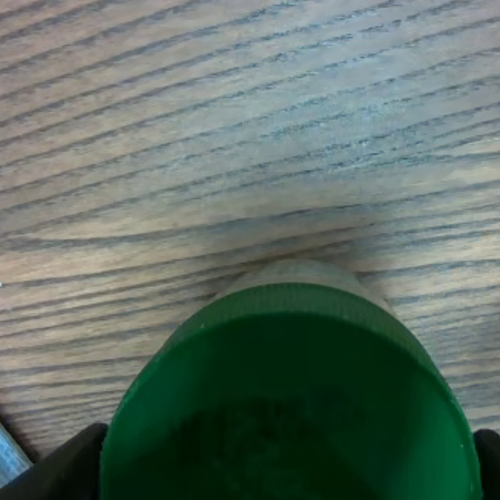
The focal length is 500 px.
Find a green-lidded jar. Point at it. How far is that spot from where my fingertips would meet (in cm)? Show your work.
Where the fingertips would meet: at (304, 453), depth ≈ 9.5 cm
Green-lidded jar: at (290, 444), depth ≈ 7.5 cm
Ahead = object depth − fingertip depth = 7.5 − 9.5 = -2.0 cm
Right of the fingertips ≈ -0.2 cm
Down from the fingertips ≈ -0.9 cm
Distance = √(ahead² + right² + down²) = √((-2.0)² + (-0.2)² + (-0.9)²) = 2.2 cm
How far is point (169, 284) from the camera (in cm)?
16.5
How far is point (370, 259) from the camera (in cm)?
16.4
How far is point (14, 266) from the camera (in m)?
0.165
